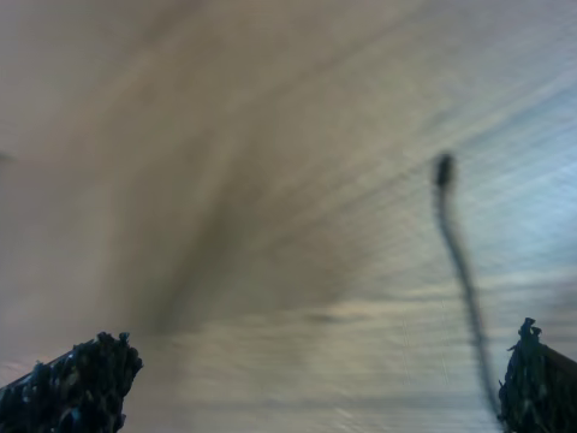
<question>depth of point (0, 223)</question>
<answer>0.801 m</answer>
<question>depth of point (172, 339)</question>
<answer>0.444 m</answer>
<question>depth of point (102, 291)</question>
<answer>0.545 m</answer>
